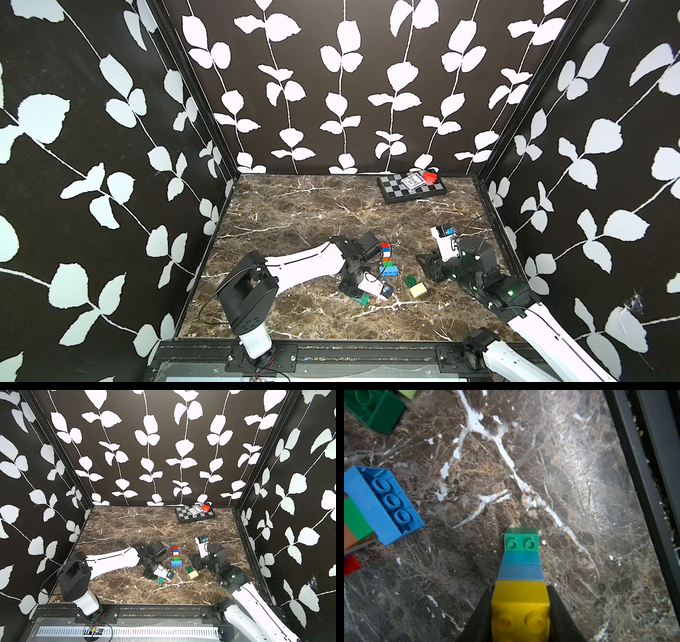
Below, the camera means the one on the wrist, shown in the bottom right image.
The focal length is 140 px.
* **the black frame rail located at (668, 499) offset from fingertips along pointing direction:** 0.063 m.
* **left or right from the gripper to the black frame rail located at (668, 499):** Right.
